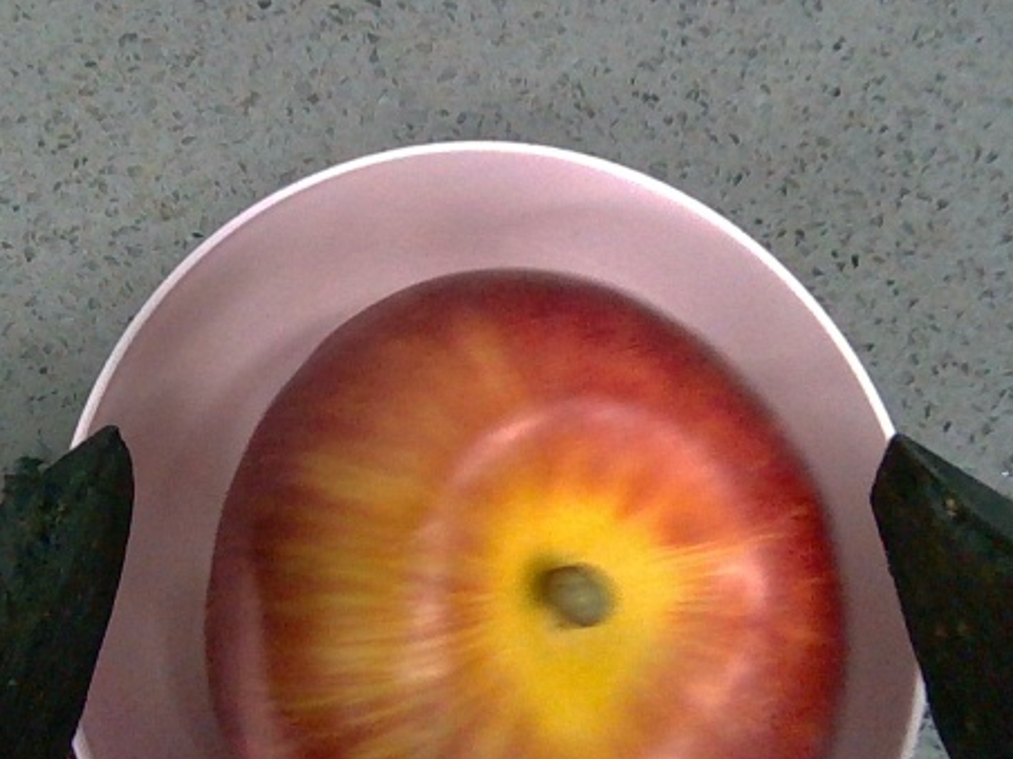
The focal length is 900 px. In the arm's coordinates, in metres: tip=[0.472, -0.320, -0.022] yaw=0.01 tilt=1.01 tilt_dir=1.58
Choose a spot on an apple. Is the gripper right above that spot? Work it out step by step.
Apple: pixel (527, 574)
Going straight down, the gripper lands at: (499, 465)
Gap right in the picture: about 0.002 m
Gap up in the picture: about -0.014 m
Picture right, in the arm's axes = (cos(yaw), sin(yaw)) = (cos(0.01), sin(0.01)) = (1.000, 0.010)
Picture up, in the arm's axes = (-sin(yaw), cos(yaw)) = (-0.010, 1.000)
Move = gap right * picture right + gap up * picture up = 0.002 * (1.000, 0.010) + (-0.014) * (-0.010, 1.000) = (0.002, -0.014) m
New position = tip + move = (0.472, -0.320) + (0.002, -0.014) = (0.474, -0.334) m
Distance to move = sqrt(0.002^2 + (-0.014)^2) = 0.014 m
Lined up (within 0.02 m)? 0.014 < 0.02, so yes
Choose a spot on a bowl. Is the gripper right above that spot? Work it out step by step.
Bowl: pixel (393, 220)
Going straight down, the gripper lands at: (499, 465)
Gap right in the picture: about -0.013 m
Gap up in the picture: about 0.048 m
Picture right, in the arm's axes = (cos(yaw), sin(yaw)) = (cos(0.01), sin(0.01)) = (1.000, 0.010)
Picture up, in the arm's axes = (-sin(yaw), cos(yaw)) = (-0.010, 1.000)
Move = gap right * picture right + gap up * picture up = -0.013 * (1.000, 0.010) + 0.048 * (-0.010, 1.000) = (-0.013, 0.048) m
New position = tip + move = (0.472, -0.320) + (-0.013, 0.048) = (0.459, -0.272) m
Distance to move = sqrt((-0.013)^2 + 0.048^2) = 0.050 m
Lined up (within 0.02 m)? 0.050 >= 0.02, so no
